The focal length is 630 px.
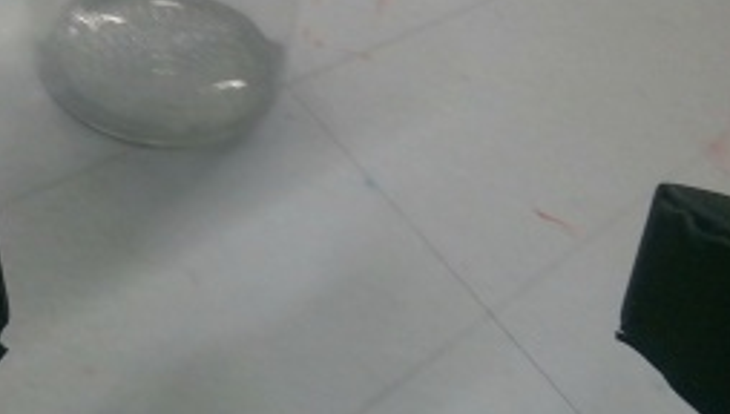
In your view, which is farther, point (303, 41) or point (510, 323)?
point (303, 41)

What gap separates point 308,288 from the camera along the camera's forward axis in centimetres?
15.7

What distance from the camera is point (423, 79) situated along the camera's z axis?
0.216 m

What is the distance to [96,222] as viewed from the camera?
0.150m

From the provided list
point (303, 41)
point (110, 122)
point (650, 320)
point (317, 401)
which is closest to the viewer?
point (650, 320)

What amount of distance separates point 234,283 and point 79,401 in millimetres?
46

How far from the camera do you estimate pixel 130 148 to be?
0.166 metres

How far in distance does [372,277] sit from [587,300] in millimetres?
62

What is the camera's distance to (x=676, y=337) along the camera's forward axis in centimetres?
8.1

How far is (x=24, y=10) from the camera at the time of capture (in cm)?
18.4

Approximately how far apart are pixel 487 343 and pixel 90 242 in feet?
0.340

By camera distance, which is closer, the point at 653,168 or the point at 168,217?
the point at 168,217

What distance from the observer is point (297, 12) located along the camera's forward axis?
21.7cm

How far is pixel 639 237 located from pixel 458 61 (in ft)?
0.268

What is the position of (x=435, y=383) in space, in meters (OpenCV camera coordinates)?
(0.017, 0.043, 0.153)

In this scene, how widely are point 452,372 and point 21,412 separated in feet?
0.328

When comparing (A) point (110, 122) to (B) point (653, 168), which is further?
(B) point (653, 168)

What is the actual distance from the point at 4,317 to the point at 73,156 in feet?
0.292

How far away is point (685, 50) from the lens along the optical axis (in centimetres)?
26.7

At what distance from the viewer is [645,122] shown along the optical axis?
23.5 cm

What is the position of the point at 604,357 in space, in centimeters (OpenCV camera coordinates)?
(6.2, 4.0, 17.2)

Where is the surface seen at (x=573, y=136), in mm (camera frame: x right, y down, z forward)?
(67, -23, 220)

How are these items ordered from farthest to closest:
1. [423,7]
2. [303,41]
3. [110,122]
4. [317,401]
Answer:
1. [423,7]
2. [303,41]
3. [110,122]
4. [317,401]
